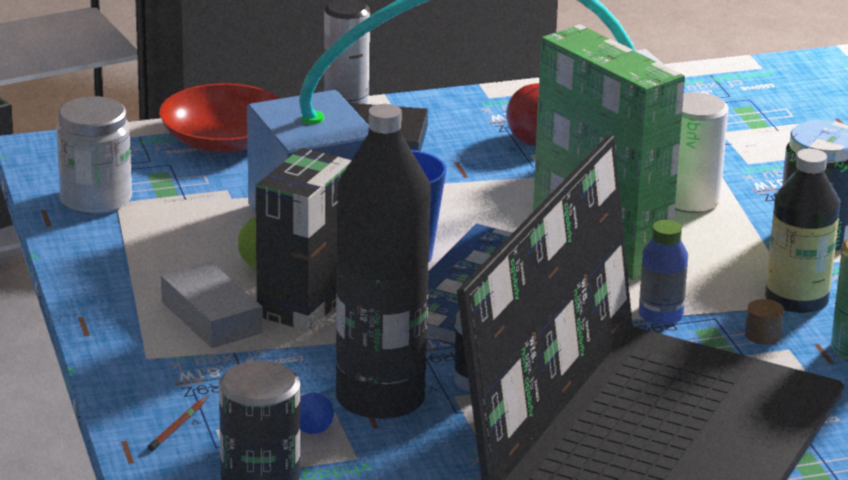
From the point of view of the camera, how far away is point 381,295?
8.019 feet

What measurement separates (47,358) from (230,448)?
1.665 m

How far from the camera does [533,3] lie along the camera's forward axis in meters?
4.092

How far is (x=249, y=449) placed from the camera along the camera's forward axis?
235.6cm

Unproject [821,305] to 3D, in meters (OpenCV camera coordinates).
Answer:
(0.416, 0.069, 2.711)

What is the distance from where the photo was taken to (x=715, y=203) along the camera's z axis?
289.6 centimetres

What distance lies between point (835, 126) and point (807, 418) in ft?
1.403

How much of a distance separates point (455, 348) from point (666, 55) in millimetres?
2533

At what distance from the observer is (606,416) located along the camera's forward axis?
8.208 ft

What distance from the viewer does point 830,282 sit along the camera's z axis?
2711 mm

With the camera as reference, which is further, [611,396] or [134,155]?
[134,155]

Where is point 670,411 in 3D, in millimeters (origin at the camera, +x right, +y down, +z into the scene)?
(239, 166, 2512)

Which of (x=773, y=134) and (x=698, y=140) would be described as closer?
(x=698, y=140)

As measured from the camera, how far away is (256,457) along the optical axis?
2.359 metres

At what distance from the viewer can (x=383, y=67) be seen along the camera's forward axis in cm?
407.0

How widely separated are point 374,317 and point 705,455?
33.9cm

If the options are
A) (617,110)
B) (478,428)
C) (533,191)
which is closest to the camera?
(478,428)
